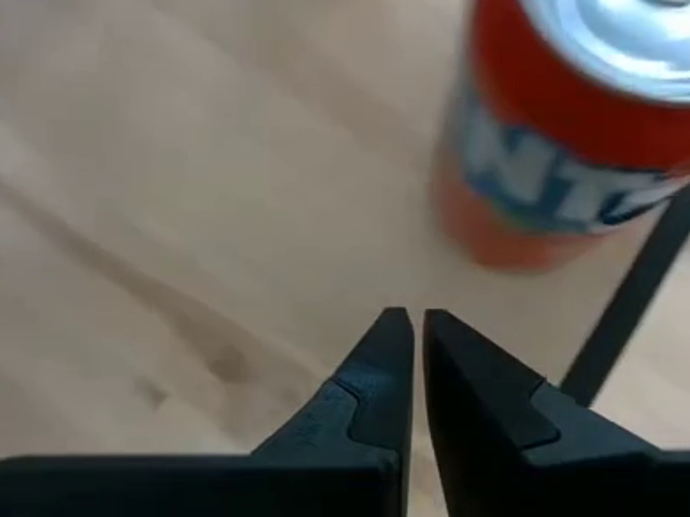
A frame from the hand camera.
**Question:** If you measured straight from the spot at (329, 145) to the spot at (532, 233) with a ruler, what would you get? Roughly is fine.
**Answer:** about 0.10 m

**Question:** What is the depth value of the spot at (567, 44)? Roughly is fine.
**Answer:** about 0.09 m

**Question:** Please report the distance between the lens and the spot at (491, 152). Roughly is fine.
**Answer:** about 0.12 m

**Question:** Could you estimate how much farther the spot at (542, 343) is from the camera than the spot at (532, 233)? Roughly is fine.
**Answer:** about 0.05 m

